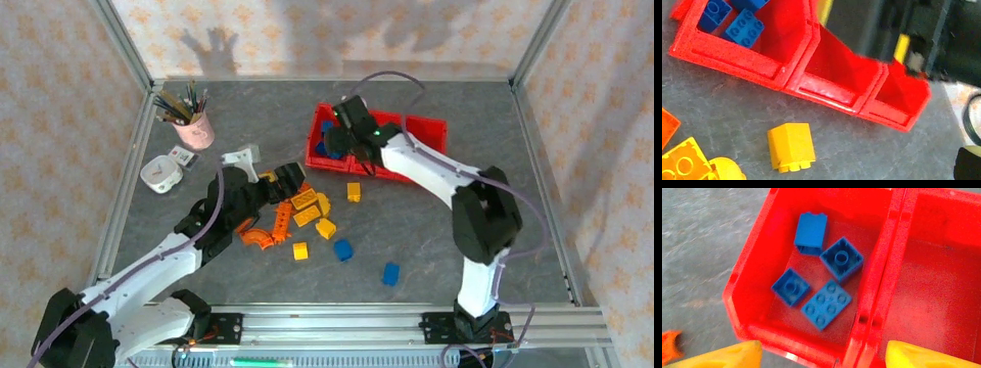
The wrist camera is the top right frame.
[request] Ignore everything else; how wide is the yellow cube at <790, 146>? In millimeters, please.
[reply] 43mm.
